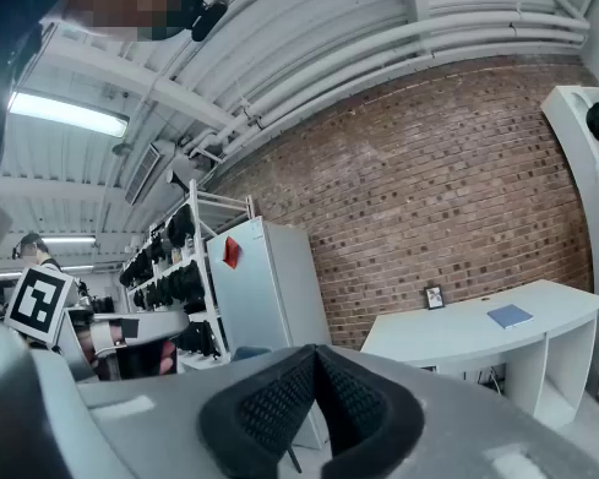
2 meters: is point (355, 174) farther than that from the camera? True or false?
=> False.
Guess how far point (213, 224) is from the lens.
=> 1.76 meters.
Quick one: point (364, 248) or point (250, 297), which is farther out from the camera?
=> Point (364, 248).
Of the two, point (412, 151) and point (154, 250), which one is farther back?
=> Point (154, 250).
What's the range from the camera to point (300, 212)?
=> 1.51 meters.
